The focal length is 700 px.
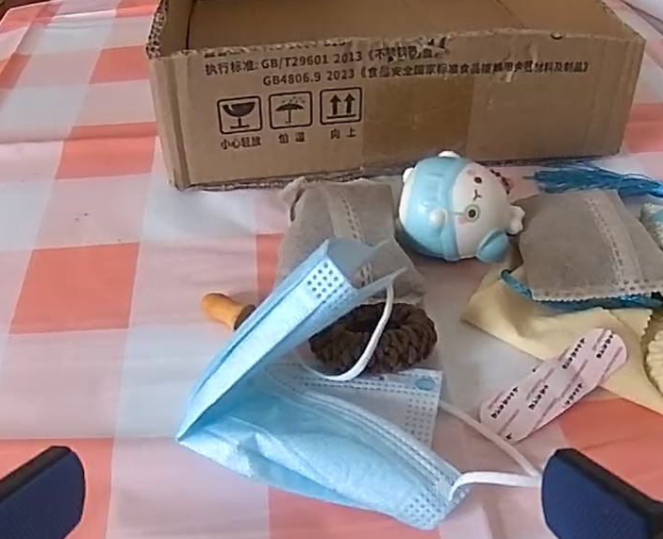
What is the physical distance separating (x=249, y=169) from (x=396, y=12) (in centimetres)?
23.0

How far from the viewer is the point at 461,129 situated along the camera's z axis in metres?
0.35

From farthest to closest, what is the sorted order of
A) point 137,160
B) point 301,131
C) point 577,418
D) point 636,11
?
1. point 636,11
2. point 137,160
3. point 301,131
4. point 577,418

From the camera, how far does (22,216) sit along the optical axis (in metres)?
0.34

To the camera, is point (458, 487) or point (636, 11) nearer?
point (458, 487)

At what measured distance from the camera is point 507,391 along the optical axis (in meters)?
0.26

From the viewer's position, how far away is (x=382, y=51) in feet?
1.04

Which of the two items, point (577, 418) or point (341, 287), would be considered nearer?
point (341, 287)

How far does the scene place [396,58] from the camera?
1.045 ft

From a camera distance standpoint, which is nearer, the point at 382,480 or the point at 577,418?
the point at 382,480

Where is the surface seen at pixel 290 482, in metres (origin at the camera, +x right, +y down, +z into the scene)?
(-0.013, 0.070, 0.222)

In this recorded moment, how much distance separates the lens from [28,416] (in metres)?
0.25

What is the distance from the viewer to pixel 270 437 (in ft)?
0.73

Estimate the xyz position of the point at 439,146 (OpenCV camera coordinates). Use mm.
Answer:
(56, -63, 357)

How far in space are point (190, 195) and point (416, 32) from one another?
223mm

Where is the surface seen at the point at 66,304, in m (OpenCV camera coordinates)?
(-0.118, 0.015, 0.298)

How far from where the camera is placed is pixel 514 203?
33.5 cm

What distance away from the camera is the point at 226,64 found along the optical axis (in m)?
0.31

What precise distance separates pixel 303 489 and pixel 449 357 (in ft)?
0.28

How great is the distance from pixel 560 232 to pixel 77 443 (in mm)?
219

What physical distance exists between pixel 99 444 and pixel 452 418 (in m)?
0.13

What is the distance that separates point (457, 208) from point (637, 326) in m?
0.09

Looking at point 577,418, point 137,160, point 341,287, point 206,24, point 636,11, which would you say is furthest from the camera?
point 636,11
